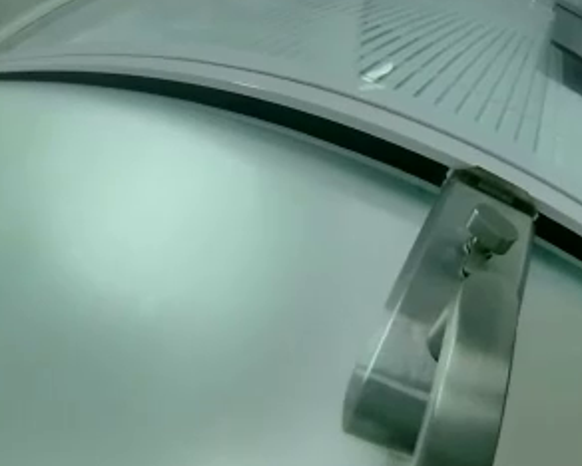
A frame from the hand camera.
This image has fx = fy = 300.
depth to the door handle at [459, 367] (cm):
7.5
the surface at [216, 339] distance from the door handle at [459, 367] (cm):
12.5
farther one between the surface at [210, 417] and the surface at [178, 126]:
surface at [178, 126]
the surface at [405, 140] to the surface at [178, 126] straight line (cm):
19.4
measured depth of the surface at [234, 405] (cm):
13.7
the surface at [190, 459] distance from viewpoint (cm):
12.3
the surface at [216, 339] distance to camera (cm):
16.0
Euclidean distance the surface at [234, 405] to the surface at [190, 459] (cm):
3.4
